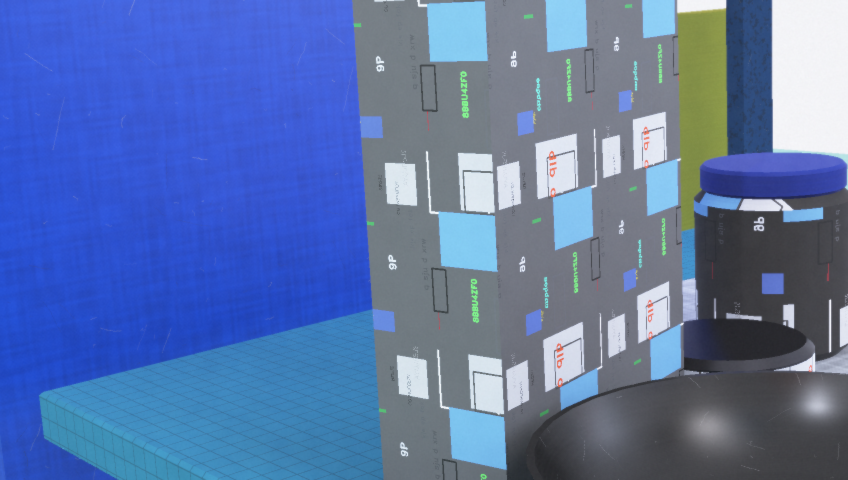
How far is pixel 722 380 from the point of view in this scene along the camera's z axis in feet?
1.790

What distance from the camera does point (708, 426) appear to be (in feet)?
1.770

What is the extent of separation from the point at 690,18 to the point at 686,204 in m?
0.424

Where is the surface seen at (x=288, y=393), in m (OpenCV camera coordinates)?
(-0.075, 0.084, 0.718)

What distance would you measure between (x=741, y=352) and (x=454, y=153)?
215 millimetres

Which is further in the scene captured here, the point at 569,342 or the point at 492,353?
the point at 569,342

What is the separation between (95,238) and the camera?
80.4 cm

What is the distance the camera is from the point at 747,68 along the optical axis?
2.706 metres

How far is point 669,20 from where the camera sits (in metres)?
0.581

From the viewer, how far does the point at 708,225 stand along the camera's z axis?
722mm

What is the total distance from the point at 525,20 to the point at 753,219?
0.864 feet

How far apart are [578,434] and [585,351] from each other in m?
0.044

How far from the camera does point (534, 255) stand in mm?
505

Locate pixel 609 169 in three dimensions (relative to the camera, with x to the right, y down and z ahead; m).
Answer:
(0.078, -0.030, 0.547)

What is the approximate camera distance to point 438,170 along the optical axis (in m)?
0.493

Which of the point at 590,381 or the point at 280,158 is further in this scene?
the point at 280,158

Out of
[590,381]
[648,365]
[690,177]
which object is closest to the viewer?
[590,381]

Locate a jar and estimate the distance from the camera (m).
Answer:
[775,243], 0.699 m
